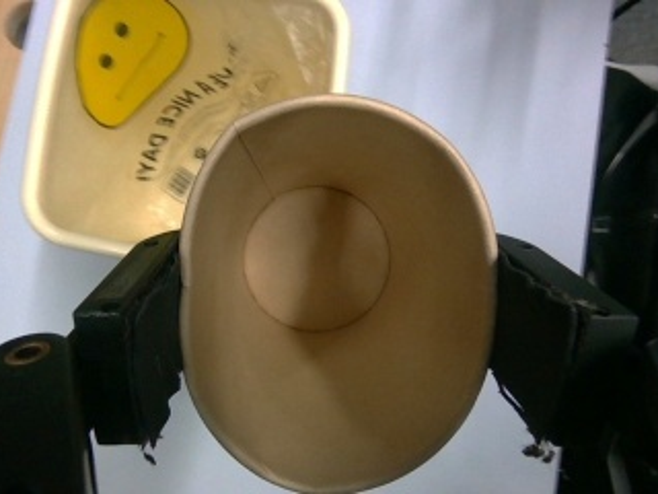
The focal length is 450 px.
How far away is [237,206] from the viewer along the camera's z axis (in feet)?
0.392

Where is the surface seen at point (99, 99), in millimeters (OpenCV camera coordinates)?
(-143, -92, 265)

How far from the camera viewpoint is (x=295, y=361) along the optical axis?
0.452 ft

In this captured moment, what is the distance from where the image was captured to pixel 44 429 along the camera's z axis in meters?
0.049

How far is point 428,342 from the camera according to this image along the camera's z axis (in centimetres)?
11.4

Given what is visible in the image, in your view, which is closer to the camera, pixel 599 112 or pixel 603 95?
pixel 599 112

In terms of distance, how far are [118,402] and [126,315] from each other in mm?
14

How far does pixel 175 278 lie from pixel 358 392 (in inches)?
2.40

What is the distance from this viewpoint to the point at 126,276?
0.247 feet

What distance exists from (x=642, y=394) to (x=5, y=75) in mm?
511

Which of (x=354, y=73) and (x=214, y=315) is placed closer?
(x=214, y=315)

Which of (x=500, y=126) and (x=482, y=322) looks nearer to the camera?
(x=482, y=322)

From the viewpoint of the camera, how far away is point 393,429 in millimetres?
100

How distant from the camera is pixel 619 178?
42.6 cm

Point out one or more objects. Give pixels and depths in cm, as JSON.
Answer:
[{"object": "cream square tub", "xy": [165, 124], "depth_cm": 31.6}, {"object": "paper cup", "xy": [332, 299], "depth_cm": 16.2}]

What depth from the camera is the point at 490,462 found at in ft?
1.189

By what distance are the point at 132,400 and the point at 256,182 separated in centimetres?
6.8

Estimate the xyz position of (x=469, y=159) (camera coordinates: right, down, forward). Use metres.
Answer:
(0.117, -0.073, 0.385)
